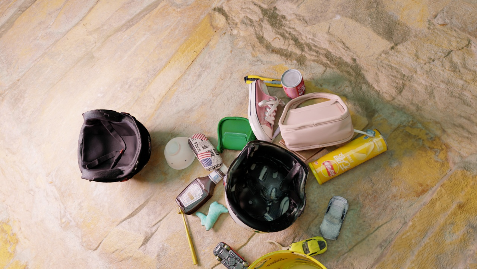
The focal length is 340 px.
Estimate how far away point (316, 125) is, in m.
0.952
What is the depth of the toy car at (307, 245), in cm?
92.6
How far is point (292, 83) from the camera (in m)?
1.048
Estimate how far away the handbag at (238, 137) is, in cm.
109.9
